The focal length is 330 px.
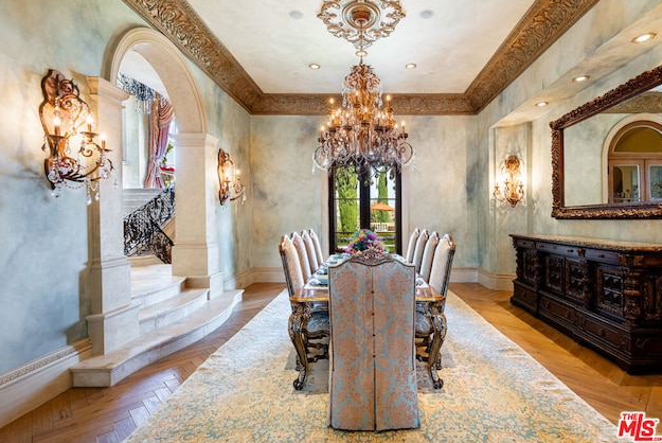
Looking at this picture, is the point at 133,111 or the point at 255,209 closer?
the point at 255,209

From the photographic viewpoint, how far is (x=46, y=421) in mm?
2176

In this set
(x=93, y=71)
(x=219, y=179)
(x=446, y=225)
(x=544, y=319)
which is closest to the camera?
(x=93, y=71)

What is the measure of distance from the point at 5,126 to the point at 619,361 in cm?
519

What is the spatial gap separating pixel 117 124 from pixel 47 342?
1.93 metres

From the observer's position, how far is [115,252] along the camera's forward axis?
3048 mm

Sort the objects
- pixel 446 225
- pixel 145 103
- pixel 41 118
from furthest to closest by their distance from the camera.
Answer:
pixel 145 103 > pixel 446 225 > pixel 41 118

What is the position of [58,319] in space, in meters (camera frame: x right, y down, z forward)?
(-2.11, 0.76, 2.54)

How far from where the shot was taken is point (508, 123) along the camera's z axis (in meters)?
5.69

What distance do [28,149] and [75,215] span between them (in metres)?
0.59

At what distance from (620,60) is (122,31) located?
16.5 ft

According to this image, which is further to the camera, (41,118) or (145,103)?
(145,103)

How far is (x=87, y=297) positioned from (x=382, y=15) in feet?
13.6

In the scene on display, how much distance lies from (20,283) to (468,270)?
6592 mm

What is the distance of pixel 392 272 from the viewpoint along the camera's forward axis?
190cm

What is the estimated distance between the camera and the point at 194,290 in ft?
15.1

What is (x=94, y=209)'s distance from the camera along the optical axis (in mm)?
2863

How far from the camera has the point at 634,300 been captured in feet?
9.44

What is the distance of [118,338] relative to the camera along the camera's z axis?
298cm

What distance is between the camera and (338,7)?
3.65 metres

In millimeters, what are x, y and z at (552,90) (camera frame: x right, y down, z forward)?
(2847, -1683, 4245)

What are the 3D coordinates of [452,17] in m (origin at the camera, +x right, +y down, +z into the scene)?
(1.44, -2.41, 3.89)

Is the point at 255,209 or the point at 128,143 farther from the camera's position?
the point at 128,143
